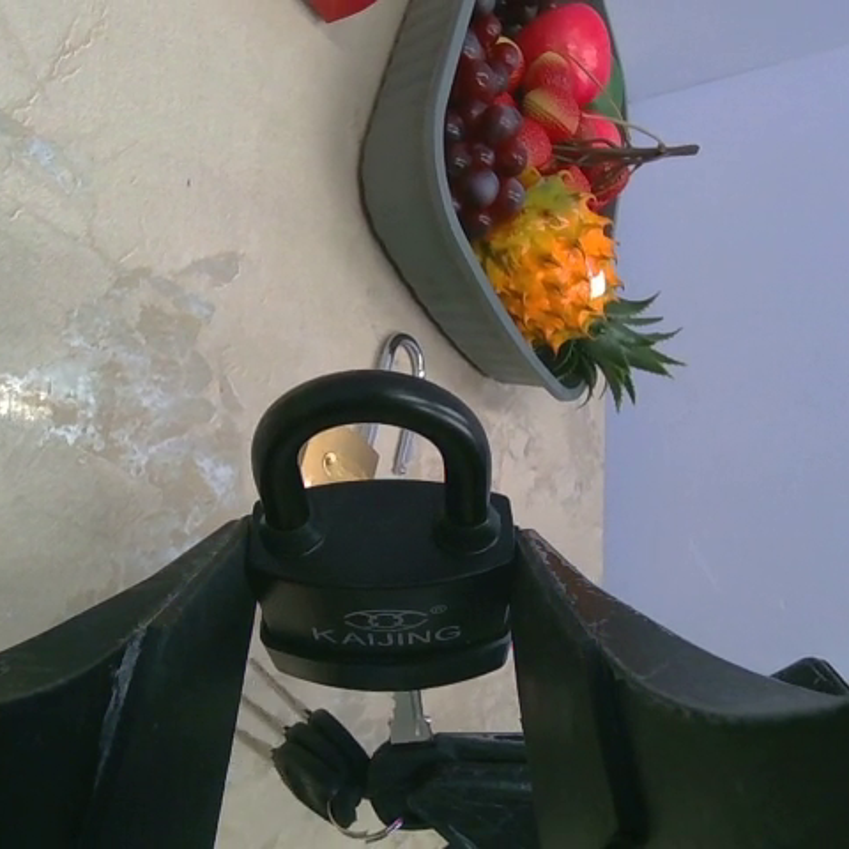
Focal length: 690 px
Vertical direction of the black padlock at 379,575 from the fruit tray at 405,195 in the frame: down
Along the image's vertical axis, the brass padlock at 340,455 is displaced from the fruit tray at 405,195 in this direction: down.
Along the camera's depth axis, the brass padlock at 340,455 relative to the black padlock at 379,575 is farther.
